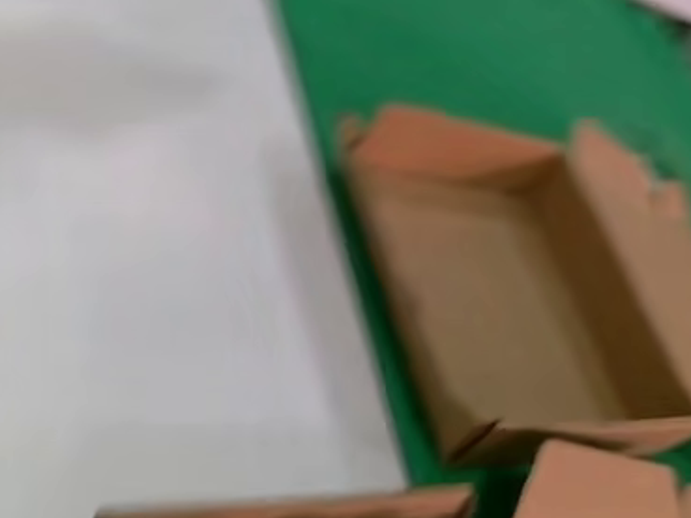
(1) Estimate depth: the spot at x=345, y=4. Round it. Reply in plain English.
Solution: It's 69 cm away.
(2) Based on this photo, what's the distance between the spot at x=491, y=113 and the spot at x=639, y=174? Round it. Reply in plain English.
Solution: Best guess: 15 cm.
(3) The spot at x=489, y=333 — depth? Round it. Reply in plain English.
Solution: 49 cm, roughly.
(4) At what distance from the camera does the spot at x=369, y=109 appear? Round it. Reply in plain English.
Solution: It's 60 cm away.
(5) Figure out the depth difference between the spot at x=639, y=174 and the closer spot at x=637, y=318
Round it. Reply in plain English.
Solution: Around 18 cm, I think.
